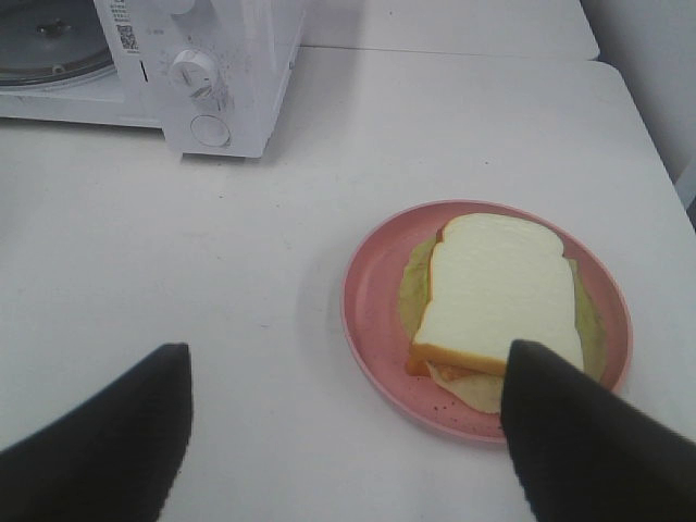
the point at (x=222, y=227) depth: 49 centimeters
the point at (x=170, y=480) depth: 11 centimeters
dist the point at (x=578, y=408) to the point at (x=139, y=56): 46 centimeters
